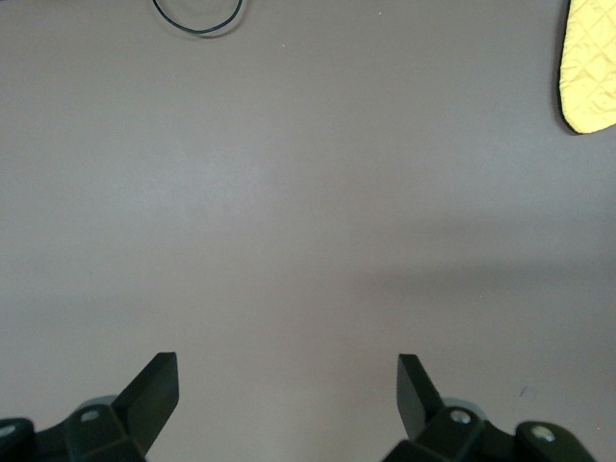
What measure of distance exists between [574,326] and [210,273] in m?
0.60

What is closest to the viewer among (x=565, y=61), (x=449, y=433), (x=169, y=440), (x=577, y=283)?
(x=449, y=433)

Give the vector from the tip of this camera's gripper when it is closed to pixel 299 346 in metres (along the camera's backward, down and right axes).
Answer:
(-0.459, 0.125, -0.008)

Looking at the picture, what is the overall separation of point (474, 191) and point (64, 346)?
2.416ft

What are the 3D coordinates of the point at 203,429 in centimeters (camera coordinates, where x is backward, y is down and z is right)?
(-64.6, 33.9, -18.7)

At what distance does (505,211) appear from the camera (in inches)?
23.24

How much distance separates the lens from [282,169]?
59.8 centimetres

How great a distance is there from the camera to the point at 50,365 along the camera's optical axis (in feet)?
2.12

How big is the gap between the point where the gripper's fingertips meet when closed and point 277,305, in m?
0.46

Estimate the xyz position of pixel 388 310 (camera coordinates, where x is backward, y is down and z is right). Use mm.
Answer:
(-612, 123, 127)

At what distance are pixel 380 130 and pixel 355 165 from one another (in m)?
0.07

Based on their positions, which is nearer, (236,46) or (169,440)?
(236,46)

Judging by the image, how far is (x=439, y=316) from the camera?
61.0 centimetres

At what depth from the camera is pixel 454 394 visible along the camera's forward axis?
621mm

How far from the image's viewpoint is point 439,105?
0.58 meters

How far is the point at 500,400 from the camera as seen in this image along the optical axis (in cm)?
61.9

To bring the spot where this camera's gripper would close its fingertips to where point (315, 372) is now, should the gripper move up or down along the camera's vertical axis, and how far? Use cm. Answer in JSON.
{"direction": "down", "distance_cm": 17.0}

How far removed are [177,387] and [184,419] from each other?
57.9 cm

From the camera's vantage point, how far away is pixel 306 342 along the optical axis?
0.62m

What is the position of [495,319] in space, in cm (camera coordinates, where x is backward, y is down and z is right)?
(-60.7, 13.7, 30.1)

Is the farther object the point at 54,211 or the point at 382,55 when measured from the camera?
the point at 54,211

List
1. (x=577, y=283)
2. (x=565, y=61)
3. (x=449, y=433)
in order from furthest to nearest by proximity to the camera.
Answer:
(x=577, y=283)
(x=565, y=61)
(x=449, y=433)

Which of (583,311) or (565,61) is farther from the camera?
(583,311)

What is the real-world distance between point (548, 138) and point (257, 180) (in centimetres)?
46.1

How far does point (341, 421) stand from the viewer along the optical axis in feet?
2.08

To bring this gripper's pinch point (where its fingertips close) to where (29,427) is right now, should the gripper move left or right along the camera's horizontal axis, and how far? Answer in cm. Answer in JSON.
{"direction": "left", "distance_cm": 6.7}

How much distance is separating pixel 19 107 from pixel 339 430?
757 millimetres
